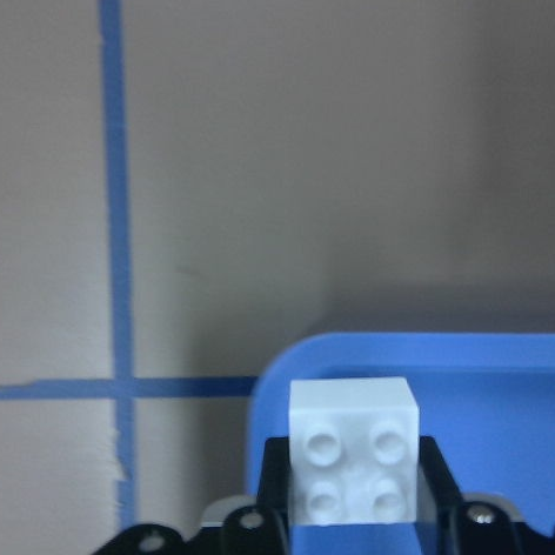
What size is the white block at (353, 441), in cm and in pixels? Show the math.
Physical size ≈ 3.7 cm
Opposite edges: (352, 378), (356, 523)
Size in pixels = sqrt((356 - 352)^2 + (523 - 378)^2) = 145 px
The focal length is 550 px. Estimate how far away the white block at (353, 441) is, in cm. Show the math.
Distance = focal length * physical size / size in pixels = 550 * 3.7 / 145 = 14.0 cm
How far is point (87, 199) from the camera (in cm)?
24.6
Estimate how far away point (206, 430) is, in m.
0.26
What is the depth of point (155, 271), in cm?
25.0
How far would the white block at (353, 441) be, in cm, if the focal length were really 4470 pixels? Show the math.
Distance = focal length * physical size / size in pixels = 4470 * 3.7 / 145 = 114.1 cm
